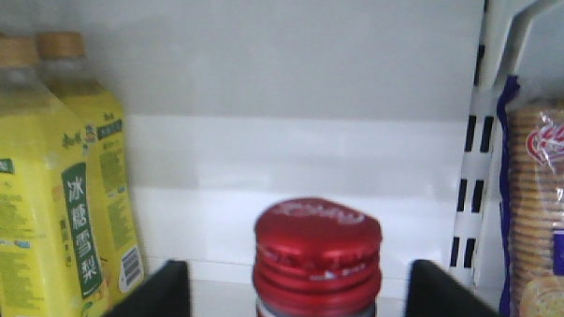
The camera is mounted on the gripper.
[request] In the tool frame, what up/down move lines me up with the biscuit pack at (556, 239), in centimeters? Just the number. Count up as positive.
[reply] -5.4
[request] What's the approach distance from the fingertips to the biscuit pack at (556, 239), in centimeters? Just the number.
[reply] 12.8
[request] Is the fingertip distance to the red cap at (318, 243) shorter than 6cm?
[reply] yes
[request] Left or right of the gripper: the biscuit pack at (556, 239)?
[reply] right
